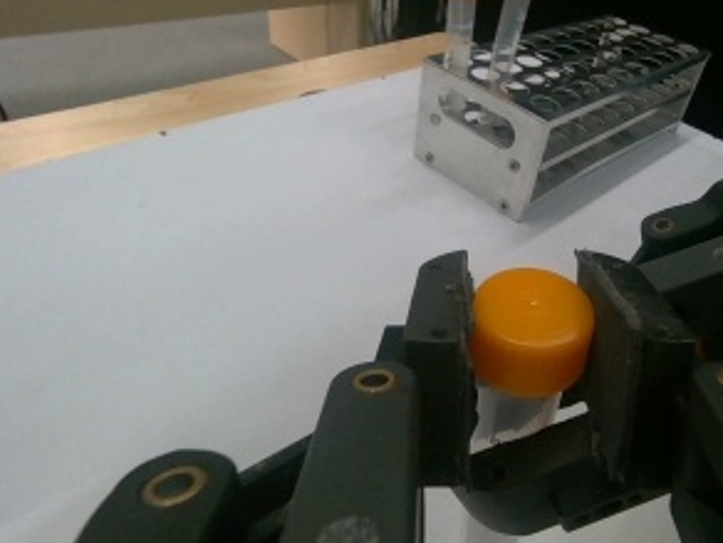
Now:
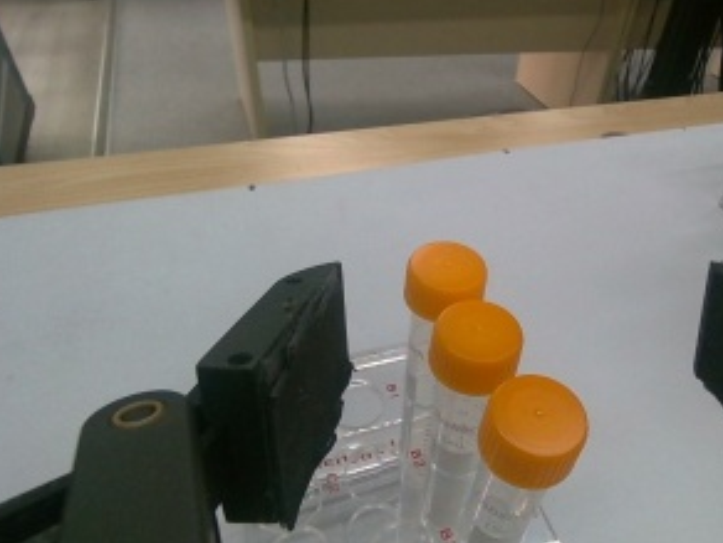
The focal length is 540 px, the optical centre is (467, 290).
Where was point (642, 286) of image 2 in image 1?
[322, 264]
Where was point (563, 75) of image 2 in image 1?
[316, 32]
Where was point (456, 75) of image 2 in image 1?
[200, 43]
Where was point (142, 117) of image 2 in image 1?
out of view
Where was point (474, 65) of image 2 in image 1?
[219, 29]
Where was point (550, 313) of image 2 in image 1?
[205, 323]
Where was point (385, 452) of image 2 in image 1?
out of view
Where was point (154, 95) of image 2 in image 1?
out of view
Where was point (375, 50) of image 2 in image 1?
[69, 22]
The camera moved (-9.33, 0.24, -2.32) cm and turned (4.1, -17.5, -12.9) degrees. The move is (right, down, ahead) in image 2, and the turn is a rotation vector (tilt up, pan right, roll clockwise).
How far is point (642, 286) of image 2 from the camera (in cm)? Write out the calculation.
In image 1: (322, 264)
Lens distortion: small
Corrected for the turn = (322, 264) rotated by (-4.1, 17.5, 12.9) degrees = (494, 290)
Disparity in x = 494 − 642 = -148 px
Pixels from centre = 494 − 467 = 27 px
Depth = (focal length × move right − pixels from centre × move ahead) ÷ disparity = (540 × (-9.33) − 27 × (-2.32)) ÷ (-148) = (-5038.2 − (-62.64)) ÷ (-148) = -4975.56 ÷ (-148) = 33.6 cm
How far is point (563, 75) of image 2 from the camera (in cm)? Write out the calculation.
In image 1: (316, 32)
Lens distortion: small
Corrected for the turn = (316, 32) rotated by (-4.1, 17.5, 12.9) degrees = (539, 75)
Disparity in x = 539 − 563 = -24 px
Pixels from centre = 539 − 467 = 72 px
Depth = (focal length × move right − pixels from centre × move ahead) ÷ disparity = (540 × (-9.33) − 72 × (-2.32)) ÷ (-24) = (-5038.2 − (-167.04)) ÷ (-24) = -4871.16 ÷ (-24) = 203.0 cm
